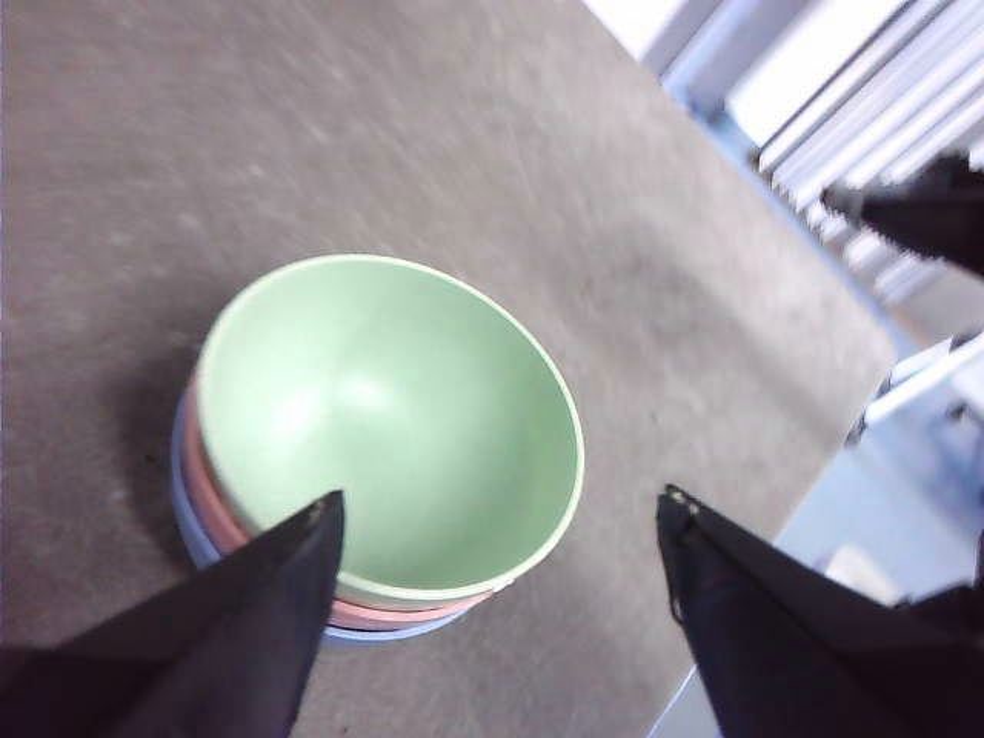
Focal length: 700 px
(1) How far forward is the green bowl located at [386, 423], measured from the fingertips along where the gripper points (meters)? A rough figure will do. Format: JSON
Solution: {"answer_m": 0.21}
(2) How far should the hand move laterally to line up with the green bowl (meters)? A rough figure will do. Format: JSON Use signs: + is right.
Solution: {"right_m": -0.06}
